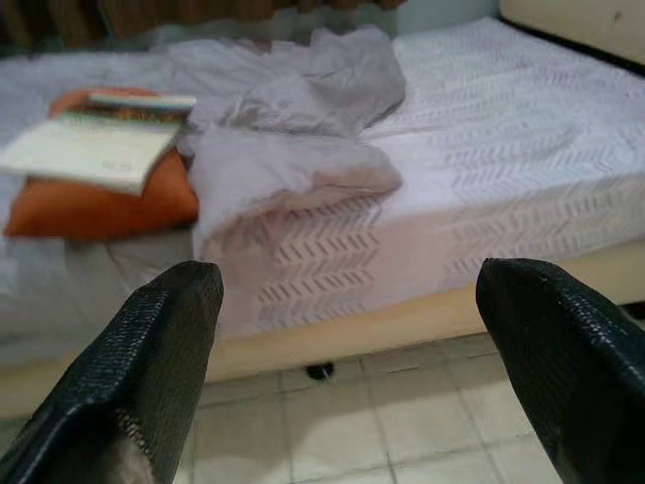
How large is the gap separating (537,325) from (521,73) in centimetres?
111.2

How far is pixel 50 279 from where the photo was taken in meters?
0.56

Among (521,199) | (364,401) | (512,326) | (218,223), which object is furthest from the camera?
(364,401)

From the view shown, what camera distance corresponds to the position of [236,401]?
879 mm

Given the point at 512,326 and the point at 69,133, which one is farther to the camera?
the point at 69,133

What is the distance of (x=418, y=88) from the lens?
3.282ft

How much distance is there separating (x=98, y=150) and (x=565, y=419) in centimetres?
63.2

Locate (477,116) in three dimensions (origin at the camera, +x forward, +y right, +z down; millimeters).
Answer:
(843, 315, -259)

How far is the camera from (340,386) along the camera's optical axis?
893 millimetres

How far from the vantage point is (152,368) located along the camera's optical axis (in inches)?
2.42

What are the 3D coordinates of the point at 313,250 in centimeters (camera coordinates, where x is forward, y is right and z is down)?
(63.8, -1.8, 1.4)

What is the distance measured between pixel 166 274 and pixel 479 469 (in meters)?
0.87

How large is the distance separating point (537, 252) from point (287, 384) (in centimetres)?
57.7

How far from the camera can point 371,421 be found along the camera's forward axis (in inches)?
32.89

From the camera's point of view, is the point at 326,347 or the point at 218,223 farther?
the point at 326,347

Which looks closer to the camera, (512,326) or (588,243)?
(512,326)

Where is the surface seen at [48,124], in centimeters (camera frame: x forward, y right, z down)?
(61.5, -41.9, -17.7)

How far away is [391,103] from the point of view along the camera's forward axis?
0.89 m

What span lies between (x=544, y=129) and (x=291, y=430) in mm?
774

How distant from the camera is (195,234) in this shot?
0.54 m

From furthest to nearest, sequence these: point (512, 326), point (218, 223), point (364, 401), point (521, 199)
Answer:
point (364, 401)
point (521, 199)
point (218, 223)
point (512, 326)

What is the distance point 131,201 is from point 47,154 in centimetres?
13.7

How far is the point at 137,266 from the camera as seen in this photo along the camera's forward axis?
0.59 meters
